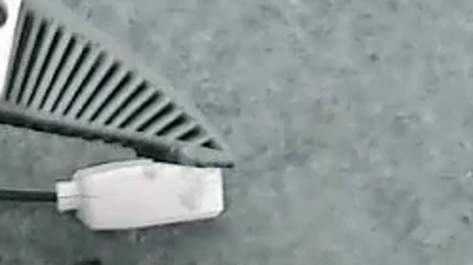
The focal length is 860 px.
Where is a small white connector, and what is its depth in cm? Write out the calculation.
Location: (124, 193)
Edges: (57, 202), (222, 185)
Size in pixels = sqrt((222 - 57)**2 + (202 - 185)**2) = 166 px
Physical size ~ 5.8 cm
Distance from the camera = focal length * physical size / size in pixels = 860 * 5.8 / 166 = 30.0 cm
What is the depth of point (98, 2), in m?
0.317
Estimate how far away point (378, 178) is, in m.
0.348
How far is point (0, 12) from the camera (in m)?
0.144
